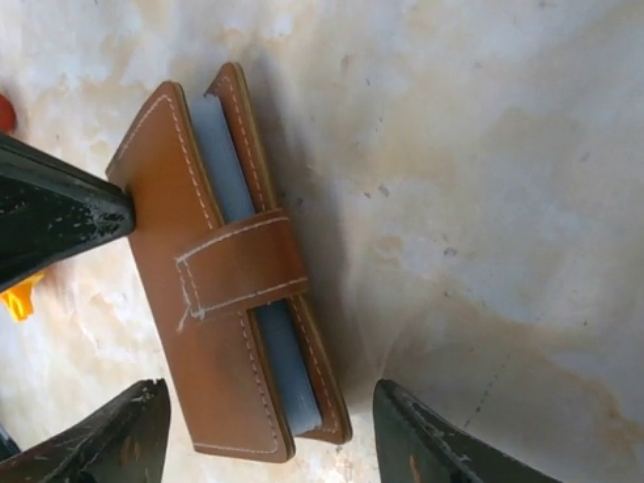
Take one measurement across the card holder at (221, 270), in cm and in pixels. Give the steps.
Real size ≈ 10.5 cm
Edge pixels: (164, 84), (282, 461)
Size in the image = sqrt((282 - 164)^2 + (461 - 84)^2) = 395 px
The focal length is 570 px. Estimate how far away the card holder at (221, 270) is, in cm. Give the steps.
Distance = focal length * real size / size in the image = 570 * 10.5 / 395 = 15.2 cm
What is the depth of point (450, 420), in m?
0.140
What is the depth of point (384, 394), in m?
0.134
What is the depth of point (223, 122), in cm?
15.5
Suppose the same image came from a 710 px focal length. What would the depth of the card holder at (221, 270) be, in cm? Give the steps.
Distance = focal length * real size / size in the image = 710 * 10.5 / 395 = 18.9 cm
